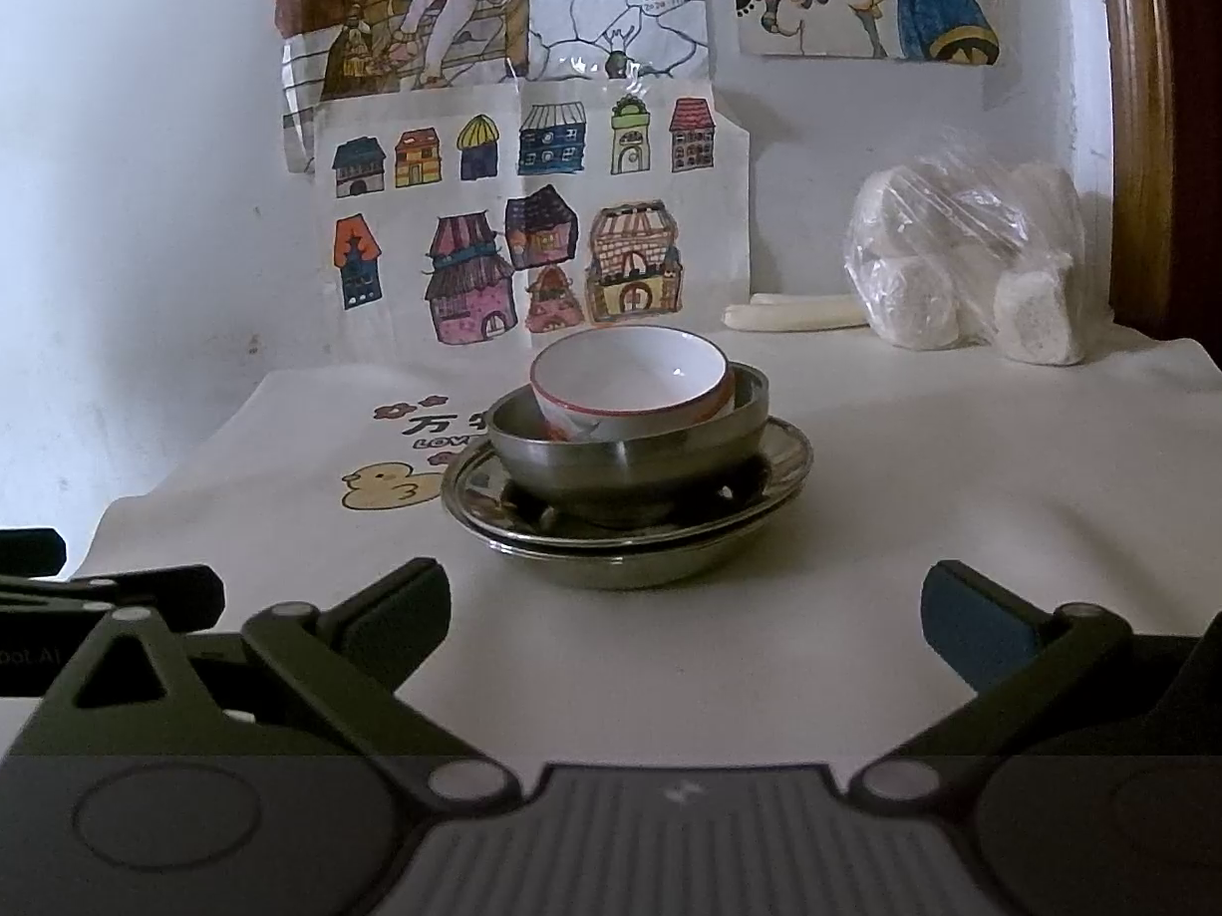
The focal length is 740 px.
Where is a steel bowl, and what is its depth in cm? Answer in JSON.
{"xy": [618, 484], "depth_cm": 28.0}
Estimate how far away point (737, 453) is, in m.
0.30
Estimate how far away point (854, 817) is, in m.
0.05
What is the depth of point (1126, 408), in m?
0.42
